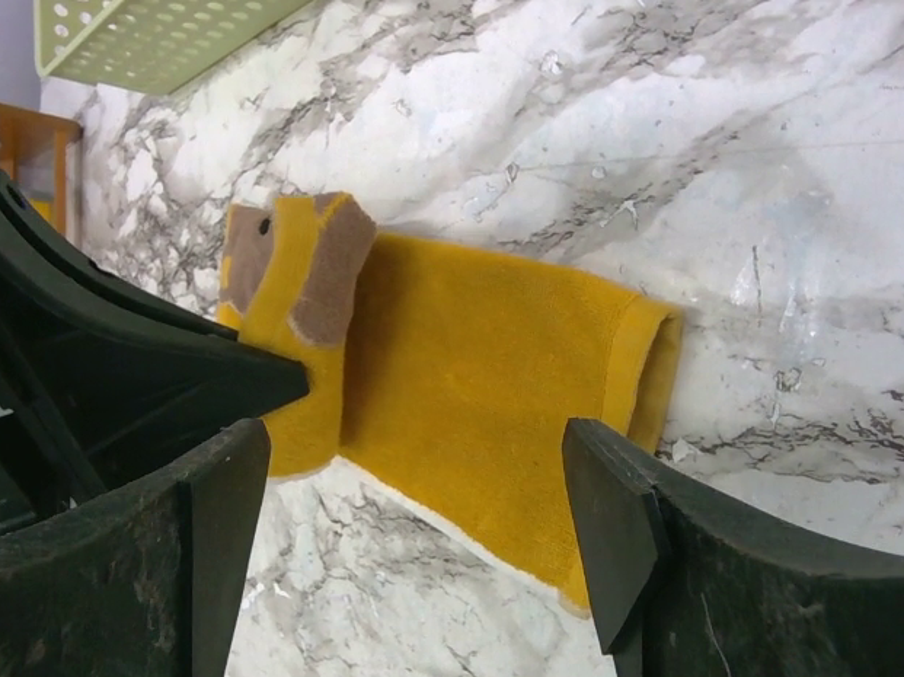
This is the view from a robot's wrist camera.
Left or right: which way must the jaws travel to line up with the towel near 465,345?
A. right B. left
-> A. right
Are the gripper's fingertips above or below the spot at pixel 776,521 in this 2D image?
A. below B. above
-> B. above
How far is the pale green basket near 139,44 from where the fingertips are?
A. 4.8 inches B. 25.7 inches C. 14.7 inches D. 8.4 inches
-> C. 14.7 inches
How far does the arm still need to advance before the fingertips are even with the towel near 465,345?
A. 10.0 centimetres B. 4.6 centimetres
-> A. 10.0 centimetres
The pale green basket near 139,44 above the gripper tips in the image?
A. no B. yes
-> B. yes
